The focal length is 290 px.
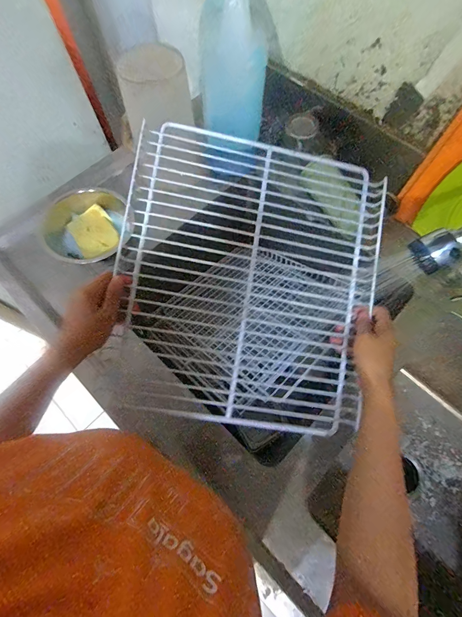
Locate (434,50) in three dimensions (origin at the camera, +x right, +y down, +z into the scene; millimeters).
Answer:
(331, -419, 473)

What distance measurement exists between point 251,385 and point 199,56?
53.9 cm

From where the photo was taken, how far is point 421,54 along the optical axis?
487 millimetres

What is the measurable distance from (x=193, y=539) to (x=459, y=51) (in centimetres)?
74.4

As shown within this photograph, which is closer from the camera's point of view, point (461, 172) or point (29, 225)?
point (461, 172)

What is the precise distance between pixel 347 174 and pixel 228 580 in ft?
1.755

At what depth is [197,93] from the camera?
52.7cm

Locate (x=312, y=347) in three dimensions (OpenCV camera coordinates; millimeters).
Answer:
(124, 60, 444)

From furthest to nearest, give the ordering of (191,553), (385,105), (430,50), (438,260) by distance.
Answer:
(385,105), (430,50), (438,260), (191,553)

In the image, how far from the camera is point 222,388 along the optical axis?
41.9 centimetres

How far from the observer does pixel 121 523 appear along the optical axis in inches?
9.16

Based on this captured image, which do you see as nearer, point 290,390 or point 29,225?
point 290,390

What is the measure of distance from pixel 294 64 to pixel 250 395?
2.330ft

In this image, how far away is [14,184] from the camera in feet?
2.108

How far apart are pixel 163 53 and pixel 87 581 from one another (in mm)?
658

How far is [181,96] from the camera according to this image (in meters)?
0.525

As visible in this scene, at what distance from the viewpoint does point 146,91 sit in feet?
1.646

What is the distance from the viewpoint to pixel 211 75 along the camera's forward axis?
50.5cm

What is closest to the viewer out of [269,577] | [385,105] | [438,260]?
[438,260]

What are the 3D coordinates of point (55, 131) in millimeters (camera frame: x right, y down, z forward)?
(-373, -374, 616)

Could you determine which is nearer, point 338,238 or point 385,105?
point 338,238

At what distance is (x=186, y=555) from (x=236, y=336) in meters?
0.253

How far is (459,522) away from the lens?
663 millimetres
